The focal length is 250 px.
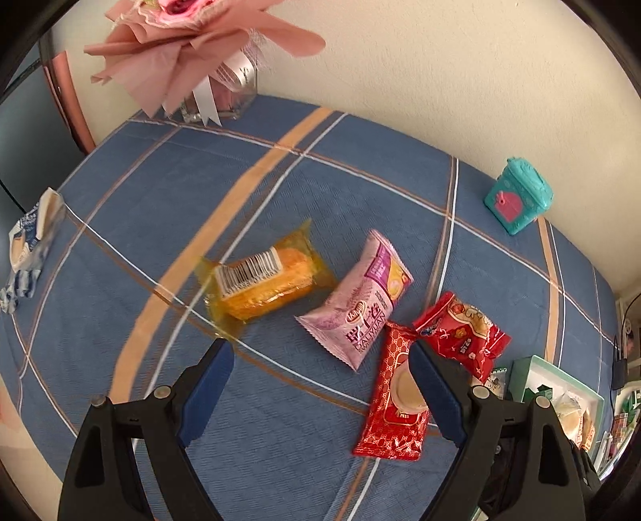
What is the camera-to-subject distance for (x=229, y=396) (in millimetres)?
170

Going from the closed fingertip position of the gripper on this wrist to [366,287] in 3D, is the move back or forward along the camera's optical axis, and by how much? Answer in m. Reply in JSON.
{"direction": "forward", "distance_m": 0.046}

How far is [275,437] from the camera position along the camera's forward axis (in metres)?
0.160

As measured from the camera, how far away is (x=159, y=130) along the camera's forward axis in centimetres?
31.1

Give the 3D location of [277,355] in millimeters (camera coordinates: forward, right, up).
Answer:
(189, -34, -65)

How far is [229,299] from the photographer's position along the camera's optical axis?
0.535 feet

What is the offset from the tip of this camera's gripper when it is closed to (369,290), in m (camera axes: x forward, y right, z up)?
(0.045, 0.037, 0.024)

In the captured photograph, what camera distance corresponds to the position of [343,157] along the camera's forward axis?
293 millimetres

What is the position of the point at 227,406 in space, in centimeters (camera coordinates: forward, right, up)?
(16.6, -7.3, -10.5)

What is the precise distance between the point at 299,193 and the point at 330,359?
0.173m

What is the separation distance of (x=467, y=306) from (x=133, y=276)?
0.314 meters

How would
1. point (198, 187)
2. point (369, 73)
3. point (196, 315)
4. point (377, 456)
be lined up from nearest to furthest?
point (377, 456)
point (196, 315)
point (198, 187)
point (369, 73)

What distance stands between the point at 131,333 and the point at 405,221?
305 mm

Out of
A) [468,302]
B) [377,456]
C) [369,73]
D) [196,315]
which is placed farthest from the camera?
[369,73]

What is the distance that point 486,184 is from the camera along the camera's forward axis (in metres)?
0.318

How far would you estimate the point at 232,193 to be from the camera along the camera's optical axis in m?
0.253

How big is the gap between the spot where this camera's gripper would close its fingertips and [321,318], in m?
0.039

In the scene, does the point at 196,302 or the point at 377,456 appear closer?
the point at 377,456

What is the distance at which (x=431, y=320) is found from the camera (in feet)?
0.604

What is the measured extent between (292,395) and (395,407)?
0.272 feet

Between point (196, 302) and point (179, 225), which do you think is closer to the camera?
point (196, 302)

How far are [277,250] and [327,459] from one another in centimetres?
16.9

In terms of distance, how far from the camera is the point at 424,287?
22.6 centimetres

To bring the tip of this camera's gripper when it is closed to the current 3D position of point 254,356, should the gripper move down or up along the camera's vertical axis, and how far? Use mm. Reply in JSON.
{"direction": "down", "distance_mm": 31}

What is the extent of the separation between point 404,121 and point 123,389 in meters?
0.539

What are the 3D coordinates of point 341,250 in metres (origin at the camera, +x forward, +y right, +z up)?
(0.234, 0.021, 0.024)

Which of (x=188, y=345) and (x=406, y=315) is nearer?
(x=188, y=345)
